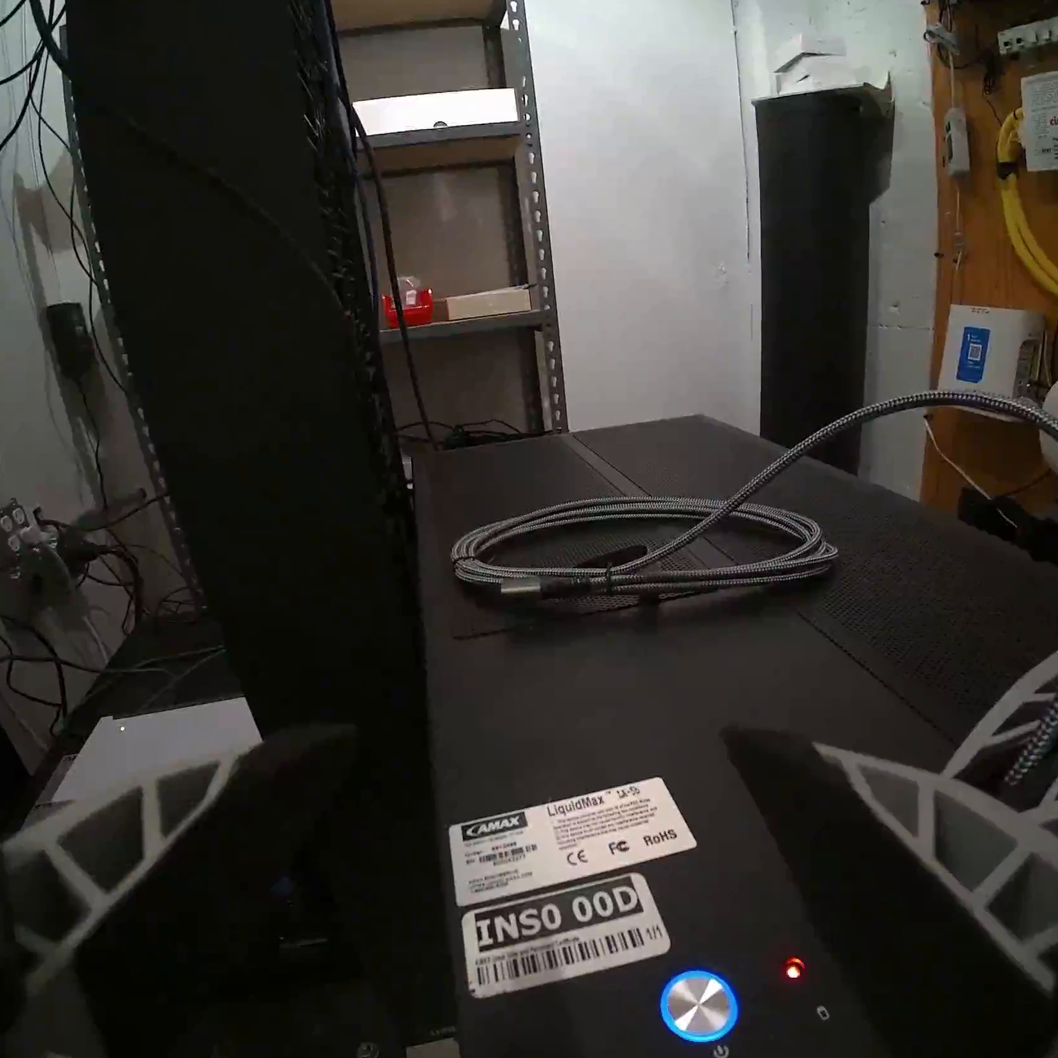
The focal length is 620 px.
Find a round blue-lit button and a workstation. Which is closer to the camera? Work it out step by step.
Round blue-lit button: pixel (700, 1003), depth ≈ 13.2 cm
Workstation: pixel (666, 678), depth ≈ 25.0 cm
Depths: 13.2 < 25.0
Closer to the camera: round blue-lit button
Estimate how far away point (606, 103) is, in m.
1.443
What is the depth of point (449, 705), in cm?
24.9
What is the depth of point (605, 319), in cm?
164.9
